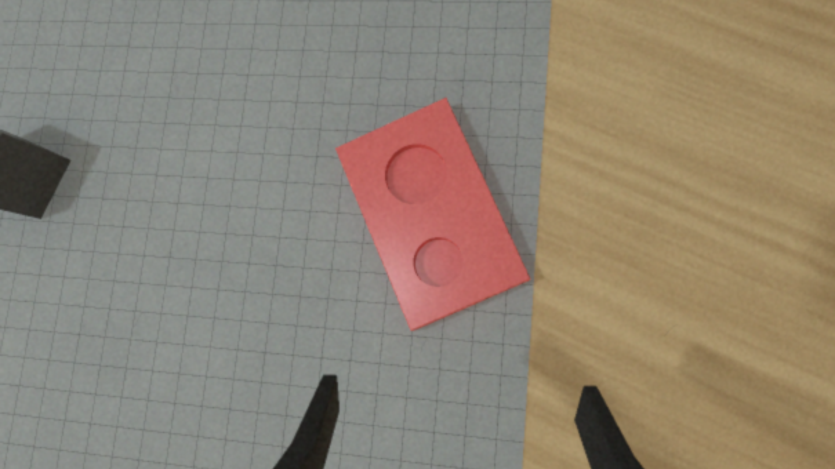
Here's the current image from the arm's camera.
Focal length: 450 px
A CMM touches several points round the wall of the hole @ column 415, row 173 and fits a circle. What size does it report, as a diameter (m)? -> 0.031 m
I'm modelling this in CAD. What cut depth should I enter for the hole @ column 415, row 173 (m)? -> 0.005 m
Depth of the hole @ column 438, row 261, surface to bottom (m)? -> 0.006 m
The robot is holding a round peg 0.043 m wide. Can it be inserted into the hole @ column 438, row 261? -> No
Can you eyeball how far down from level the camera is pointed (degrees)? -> 76 deg
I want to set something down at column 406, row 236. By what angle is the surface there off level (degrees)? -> 0 deg
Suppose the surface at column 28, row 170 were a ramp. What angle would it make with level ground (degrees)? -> 90 deg
